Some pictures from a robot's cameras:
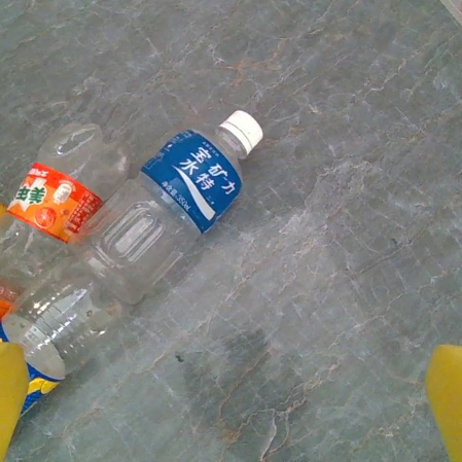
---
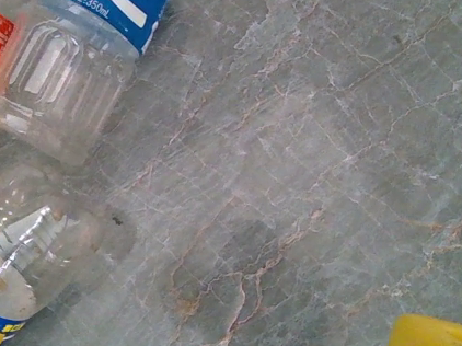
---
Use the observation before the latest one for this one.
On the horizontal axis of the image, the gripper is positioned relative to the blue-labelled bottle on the right.
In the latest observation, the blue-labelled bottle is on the left.
